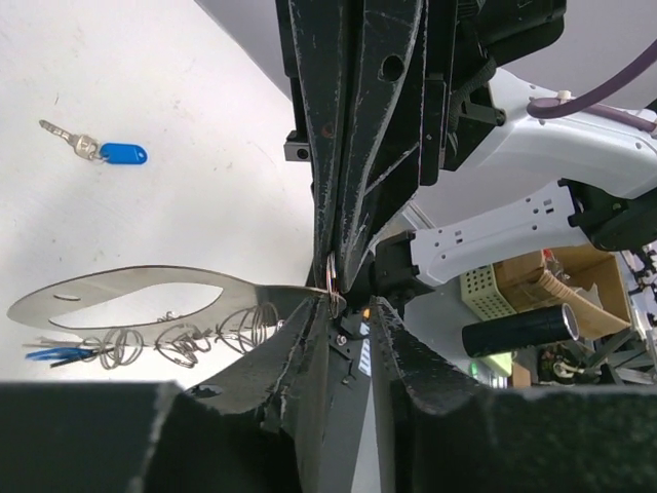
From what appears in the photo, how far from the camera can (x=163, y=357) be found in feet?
1.436

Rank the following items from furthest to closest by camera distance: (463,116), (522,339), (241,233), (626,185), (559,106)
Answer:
(522,339)
(241,233)
(626,185)
(559,106)
(463,116)

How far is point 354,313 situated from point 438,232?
175 millimetres

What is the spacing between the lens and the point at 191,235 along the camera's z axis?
50.3 cm

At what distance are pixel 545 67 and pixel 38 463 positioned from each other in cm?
74.1

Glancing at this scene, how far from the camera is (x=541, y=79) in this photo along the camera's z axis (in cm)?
64.5

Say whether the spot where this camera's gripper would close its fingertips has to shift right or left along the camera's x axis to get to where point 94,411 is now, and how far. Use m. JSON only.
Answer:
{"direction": "left", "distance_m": 0.024}

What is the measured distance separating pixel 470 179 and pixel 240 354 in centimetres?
53.7

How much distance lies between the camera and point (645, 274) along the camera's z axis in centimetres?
297.3

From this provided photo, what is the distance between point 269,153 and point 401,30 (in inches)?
19.60

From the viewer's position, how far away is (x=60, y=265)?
1.301ft

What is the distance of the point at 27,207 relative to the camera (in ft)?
1.289

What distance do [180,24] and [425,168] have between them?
0.520m

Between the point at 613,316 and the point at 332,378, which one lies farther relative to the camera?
the point at 613,316

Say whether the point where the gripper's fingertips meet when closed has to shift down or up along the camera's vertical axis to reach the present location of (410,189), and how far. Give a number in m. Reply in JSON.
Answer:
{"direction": "up", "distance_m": 0.046}

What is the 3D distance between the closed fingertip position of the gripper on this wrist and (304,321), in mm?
37

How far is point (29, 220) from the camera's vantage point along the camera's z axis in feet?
1.284

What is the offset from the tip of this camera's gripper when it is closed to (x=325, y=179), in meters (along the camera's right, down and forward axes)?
(-0.007, -0.044, 0.015)

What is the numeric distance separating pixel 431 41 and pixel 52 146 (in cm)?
38.2

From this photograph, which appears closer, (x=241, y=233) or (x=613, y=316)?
(x=241, y=233)

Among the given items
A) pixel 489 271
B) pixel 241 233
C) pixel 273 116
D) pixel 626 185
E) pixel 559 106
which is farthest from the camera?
pixel 489 271

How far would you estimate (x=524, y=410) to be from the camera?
3.1 cm

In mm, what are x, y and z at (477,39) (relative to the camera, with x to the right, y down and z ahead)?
(85, -118, 249)

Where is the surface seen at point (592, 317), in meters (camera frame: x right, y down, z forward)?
(0.536, 0.144, 0.867)

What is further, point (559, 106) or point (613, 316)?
point (613, 316)

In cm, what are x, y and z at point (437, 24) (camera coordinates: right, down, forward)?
(4.6, -9.3, 18.5)

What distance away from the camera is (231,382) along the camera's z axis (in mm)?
78
